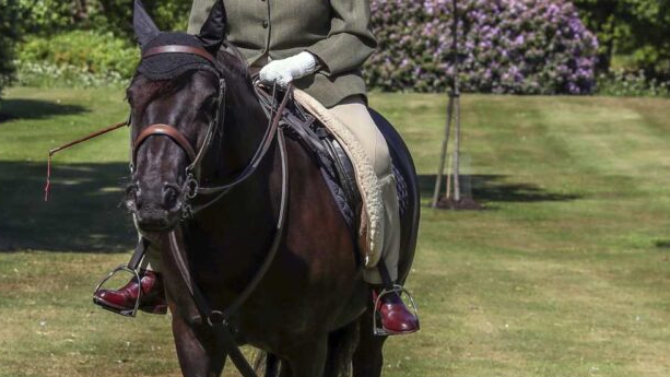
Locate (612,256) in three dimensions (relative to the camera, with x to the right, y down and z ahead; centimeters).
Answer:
(436, 106, 2589)

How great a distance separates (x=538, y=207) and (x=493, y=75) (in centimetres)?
2266

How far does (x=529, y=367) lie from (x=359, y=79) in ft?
24.5

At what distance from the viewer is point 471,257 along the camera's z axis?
83.1 feet

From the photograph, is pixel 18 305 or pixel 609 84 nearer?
pixel 18 305

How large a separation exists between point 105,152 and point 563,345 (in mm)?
26400

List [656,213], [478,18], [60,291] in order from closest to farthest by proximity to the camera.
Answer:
[60,291], [656,213], [478,18]

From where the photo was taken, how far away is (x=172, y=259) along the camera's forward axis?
7353 millimetres

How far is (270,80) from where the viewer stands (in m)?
8.11

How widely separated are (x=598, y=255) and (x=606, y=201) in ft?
29.2

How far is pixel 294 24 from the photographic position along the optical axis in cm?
857

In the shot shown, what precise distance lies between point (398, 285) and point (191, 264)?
1.88m

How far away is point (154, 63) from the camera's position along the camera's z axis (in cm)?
669

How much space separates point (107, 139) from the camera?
45.6 metres

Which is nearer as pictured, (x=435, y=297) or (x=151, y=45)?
(x=151, y=45)

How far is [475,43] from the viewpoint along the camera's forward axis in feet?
179

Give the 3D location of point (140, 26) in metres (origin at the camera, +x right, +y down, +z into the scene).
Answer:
(-0.84, -0.70, 7.11)

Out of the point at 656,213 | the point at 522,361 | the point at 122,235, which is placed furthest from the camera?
the point at 656,213

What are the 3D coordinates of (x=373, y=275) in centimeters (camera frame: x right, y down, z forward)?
(20, 46, 869)

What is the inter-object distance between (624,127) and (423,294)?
28711mm

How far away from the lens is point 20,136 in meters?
44.4

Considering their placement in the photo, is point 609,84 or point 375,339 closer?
point 375,339

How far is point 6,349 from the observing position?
14.9 metres
